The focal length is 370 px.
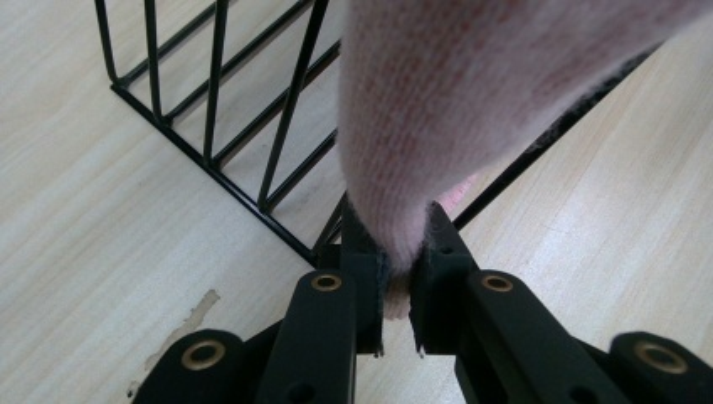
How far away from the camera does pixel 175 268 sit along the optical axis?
157 mm

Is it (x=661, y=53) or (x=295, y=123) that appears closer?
(x=295, y=123)

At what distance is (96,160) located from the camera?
167 mm

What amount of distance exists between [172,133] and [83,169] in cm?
4.3

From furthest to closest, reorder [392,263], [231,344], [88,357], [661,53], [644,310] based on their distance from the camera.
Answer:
[661,53]
[644,310]
[88,357]
[392,263]
[231,344]

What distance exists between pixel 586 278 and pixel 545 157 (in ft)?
0.200

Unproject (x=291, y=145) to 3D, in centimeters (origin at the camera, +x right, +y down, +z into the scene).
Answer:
(-3.1, -2.7, 17.5)

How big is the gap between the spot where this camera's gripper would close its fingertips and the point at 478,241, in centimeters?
7.4

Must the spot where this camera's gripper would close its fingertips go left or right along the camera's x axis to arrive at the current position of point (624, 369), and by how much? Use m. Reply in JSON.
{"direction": "right", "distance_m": 0.030}

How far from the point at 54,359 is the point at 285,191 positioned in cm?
11.3

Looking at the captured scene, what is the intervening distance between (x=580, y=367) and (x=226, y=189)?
5.92 inches

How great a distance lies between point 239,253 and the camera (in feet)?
0.525

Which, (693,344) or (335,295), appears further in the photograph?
(693,344)

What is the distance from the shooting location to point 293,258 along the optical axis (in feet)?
0.529

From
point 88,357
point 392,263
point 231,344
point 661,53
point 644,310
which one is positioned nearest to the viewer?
point 231,344

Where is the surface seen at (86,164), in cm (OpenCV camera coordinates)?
(-12.4, -1.8, 16.6)

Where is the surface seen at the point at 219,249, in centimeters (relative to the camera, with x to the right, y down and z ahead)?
(-6.0, 2.1, 16.0)

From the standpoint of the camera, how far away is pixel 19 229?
157mm

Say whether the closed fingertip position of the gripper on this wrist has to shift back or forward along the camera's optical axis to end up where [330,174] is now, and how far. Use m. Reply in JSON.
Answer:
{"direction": "forward", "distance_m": 0.059}

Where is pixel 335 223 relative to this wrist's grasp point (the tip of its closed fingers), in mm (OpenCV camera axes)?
(-19, 2, 52)

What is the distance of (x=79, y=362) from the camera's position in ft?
0.475

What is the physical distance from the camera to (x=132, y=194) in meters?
0.164

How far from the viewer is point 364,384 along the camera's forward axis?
0.493ft

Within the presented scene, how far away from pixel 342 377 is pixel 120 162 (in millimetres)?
165

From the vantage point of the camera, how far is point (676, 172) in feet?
0.611

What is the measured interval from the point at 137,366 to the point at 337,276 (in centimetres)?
12.2

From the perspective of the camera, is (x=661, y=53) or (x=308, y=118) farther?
(x=661, y=53)
